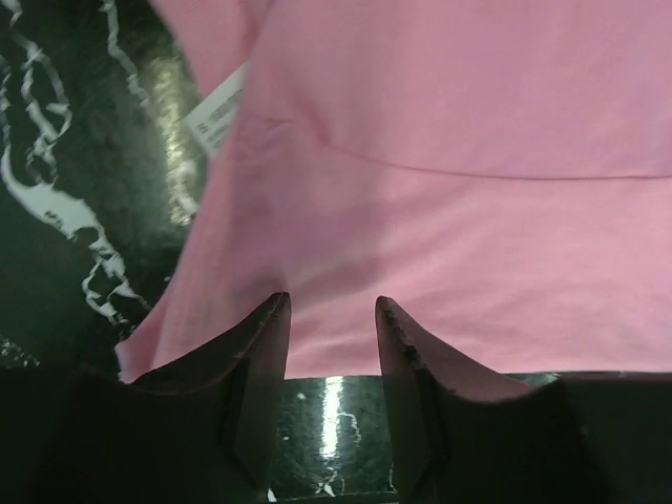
Q1. The pink t-shirt at pixel <452, 158>: nearer than 10 cm to the end effector's fingertips? (yes/no)
A1. Yes

